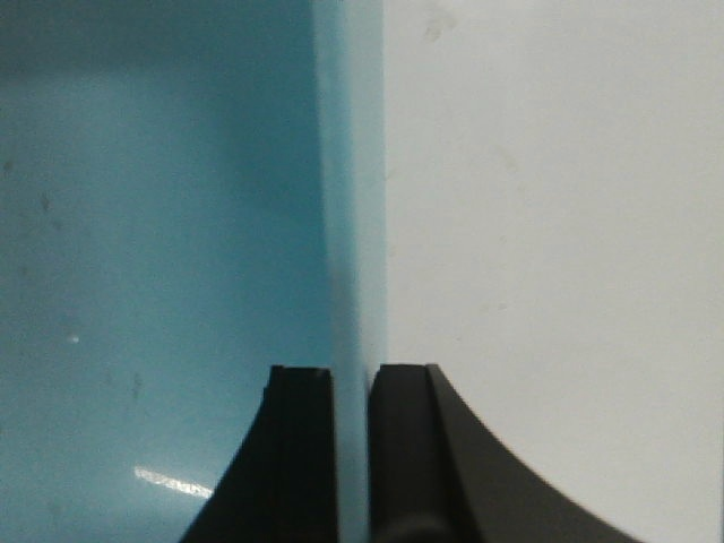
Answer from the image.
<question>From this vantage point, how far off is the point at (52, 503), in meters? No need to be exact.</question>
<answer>0.20 meters</answer>
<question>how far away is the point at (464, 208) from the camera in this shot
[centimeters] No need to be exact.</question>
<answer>25 centimeters</answer>
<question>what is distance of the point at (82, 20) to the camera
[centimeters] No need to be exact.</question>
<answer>18 centimeters</answer>
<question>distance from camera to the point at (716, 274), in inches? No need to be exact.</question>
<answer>10 inches</answer>
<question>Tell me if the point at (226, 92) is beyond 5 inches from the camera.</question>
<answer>yes</answer>
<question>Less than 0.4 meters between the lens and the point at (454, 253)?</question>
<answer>yes</answer>
